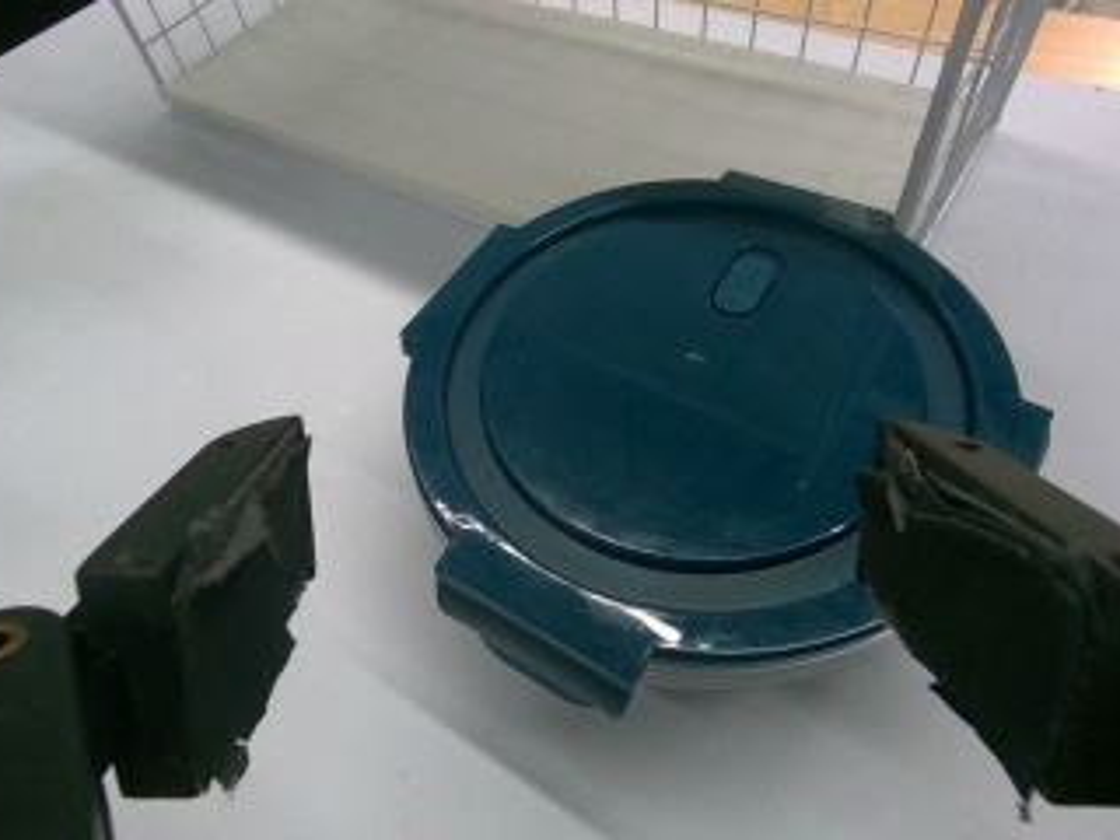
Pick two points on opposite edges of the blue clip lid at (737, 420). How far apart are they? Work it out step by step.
Actual size ~ 14.2 cm
Endpoints: (428, 499), (1005, 352)
Size in pixels = sqrt((1005 - 428)**2 + (499 - 352)**2) = 595 px
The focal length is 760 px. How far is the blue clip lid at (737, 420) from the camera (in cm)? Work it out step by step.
Distance = focal length * actual size / size in pixels = 760 * 14.2 / 595 = 18.1 cm
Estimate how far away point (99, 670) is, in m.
0.065
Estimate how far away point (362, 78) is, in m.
0.394
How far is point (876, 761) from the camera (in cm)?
19.4
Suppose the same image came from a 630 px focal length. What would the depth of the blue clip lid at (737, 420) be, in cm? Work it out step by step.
Distance = focal length * actual size / size in pixels = 630 * 14.2 / 595 = 15.0 cm
